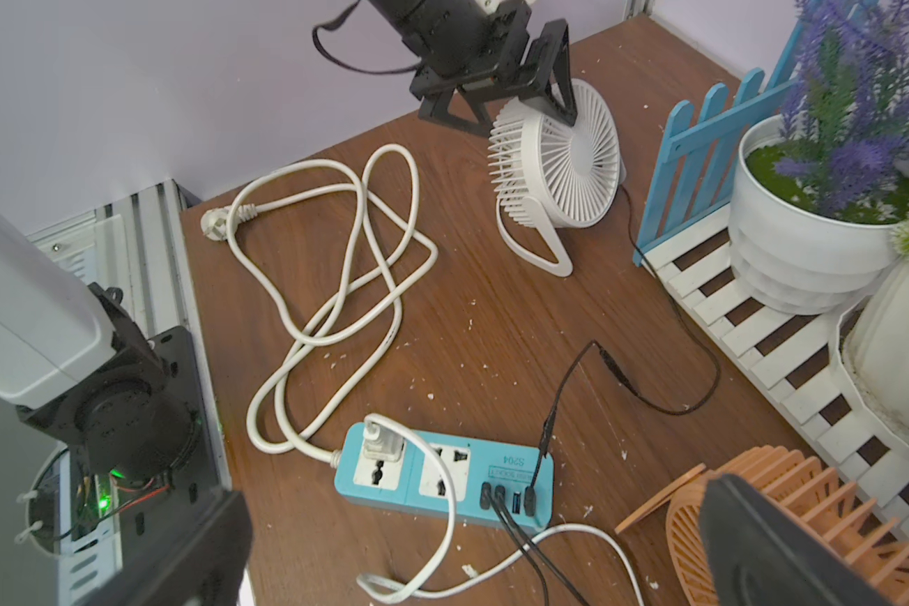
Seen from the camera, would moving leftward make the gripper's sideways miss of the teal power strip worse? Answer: no
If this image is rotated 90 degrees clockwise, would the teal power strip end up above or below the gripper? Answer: above
